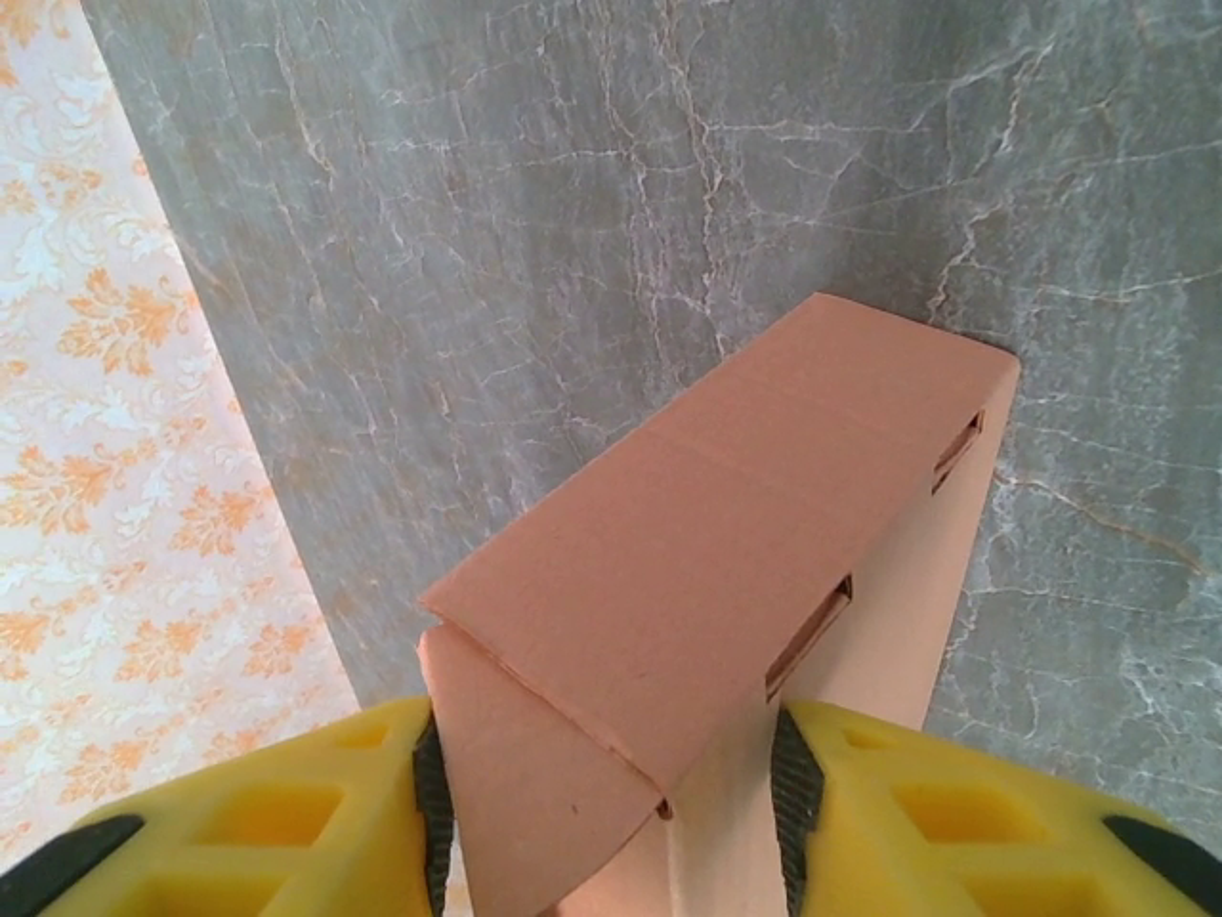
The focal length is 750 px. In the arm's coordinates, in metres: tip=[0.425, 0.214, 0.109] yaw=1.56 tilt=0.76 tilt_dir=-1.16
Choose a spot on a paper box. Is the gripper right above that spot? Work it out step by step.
Paper box: pixel (613, 654)
Where the gripper would land: (621, 733)
Gap right in the image ≈ -0.001 m
Gap up in the image ≈ 0.016 m
Image right, in the arm's axes = (cos(yaw), sin(yaw)) = (cos(1.56), sin(1.56)) = (0.011, 1.000)
Image up, in the arm's axes = (-sin(yaw), cos(yaw)) = (-1.000, 0.011)
Move = gap right × image right + gap up × image up = -0.001 × (0.011, 1.000) + 0.016 × (-1.000, 0.011) = (-0.016, -0.001) m
Target = tip + move = (0.425, 0.214) + (-0.016, -0.001) = (0.409, 0.213) m
Length of the move = √((-0.016)² + (-0.001)²) = 0.016 m
Lined up (within 0.02 m)? 0.016 < 0.02, so yes
